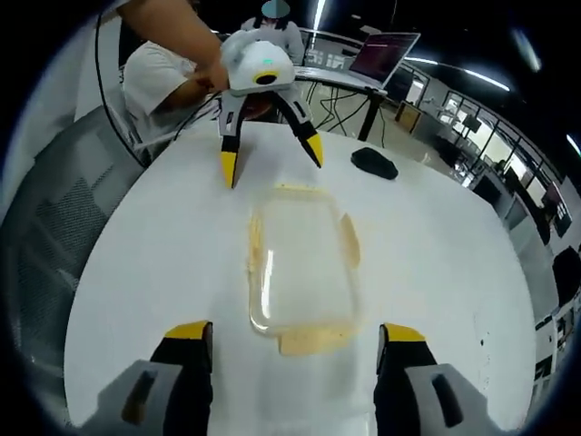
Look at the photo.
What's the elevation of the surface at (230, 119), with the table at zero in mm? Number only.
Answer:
88
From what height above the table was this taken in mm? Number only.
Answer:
174
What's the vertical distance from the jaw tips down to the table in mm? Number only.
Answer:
43
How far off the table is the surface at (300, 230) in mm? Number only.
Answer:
0
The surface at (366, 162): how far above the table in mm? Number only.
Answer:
18
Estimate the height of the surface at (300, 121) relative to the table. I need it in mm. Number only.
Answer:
90
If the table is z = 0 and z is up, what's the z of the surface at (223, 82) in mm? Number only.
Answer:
136
